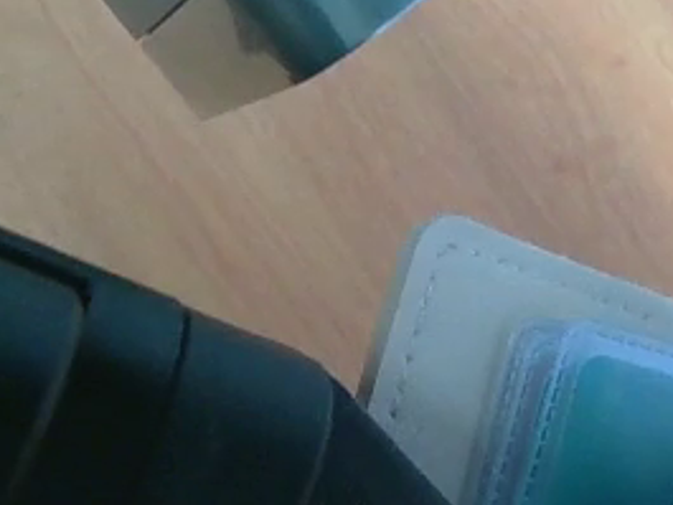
> Okay, the spot at pixel [557, 496] versus the spot at pixel [158, 407]: which one's closer to the camera?
spot at pixel [158, 407]
> How far is the spot at pixel [666, 432] from where the picture was taken in millimeters? Leave out the unit.
109
> Of the two, the spot at pixel [133, 95] and the spot at pixel [580, 465], which one is farther back?
spot at pixel [133, 95]
> Need depth of the spot at pixel [664, 435] from the camera. Measure in millimeters. Leave out the unit.
109
> What is the distance between the camera and the spot at pixel [158, 110] in millimeters? Leave out the unit.
332
> Could you tell me how far apart the spot at pixel [158, 110] and the spot at pixel [666, 432] really are in millimeters? Leave out the unit.
250
